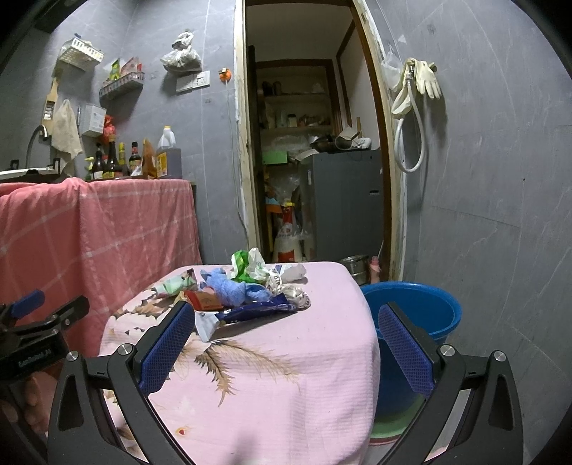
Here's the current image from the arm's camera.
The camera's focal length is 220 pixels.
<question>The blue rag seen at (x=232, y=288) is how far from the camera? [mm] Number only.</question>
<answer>324</answer>
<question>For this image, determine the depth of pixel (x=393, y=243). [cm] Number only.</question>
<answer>102.4</answer>
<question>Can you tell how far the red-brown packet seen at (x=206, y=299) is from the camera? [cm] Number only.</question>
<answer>31.6</answer>
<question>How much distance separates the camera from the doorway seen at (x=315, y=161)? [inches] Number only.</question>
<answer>49.2</answer>
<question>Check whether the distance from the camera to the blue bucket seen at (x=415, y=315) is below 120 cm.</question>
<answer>Yes</answer>
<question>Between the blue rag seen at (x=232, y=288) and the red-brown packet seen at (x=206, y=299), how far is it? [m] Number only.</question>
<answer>0.046</answer>
